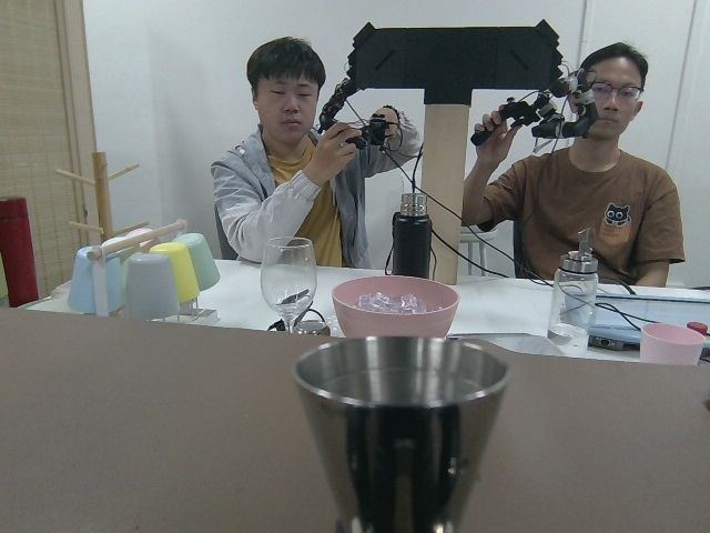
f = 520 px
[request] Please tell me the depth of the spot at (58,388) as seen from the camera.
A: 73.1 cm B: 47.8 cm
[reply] B
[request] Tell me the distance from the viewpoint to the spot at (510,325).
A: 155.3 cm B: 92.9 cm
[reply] B
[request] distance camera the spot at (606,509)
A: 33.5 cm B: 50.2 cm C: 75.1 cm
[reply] A
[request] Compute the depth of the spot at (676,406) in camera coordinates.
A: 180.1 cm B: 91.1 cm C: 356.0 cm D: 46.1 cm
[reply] D
